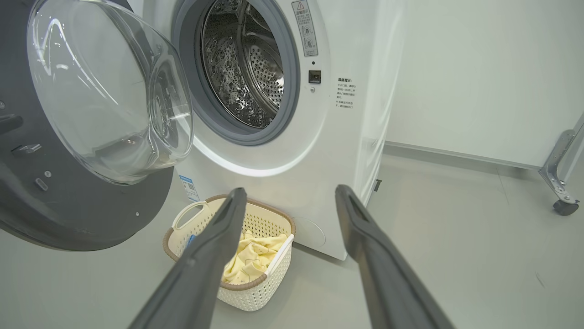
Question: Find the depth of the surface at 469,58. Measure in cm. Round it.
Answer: That's 74 cm.

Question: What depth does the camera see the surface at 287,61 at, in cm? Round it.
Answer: It's roughly 38 cm from the lens.

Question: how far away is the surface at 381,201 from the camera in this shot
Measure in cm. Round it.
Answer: The camera is 79 cm from the surface at 381,201.

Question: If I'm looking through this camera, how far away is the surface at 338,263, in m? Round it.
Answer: Approximately 0.58 m.

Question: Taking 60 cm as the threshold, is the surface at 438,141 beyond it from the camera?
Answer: yes

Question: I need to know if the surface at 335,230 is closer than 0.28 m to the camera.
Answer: no

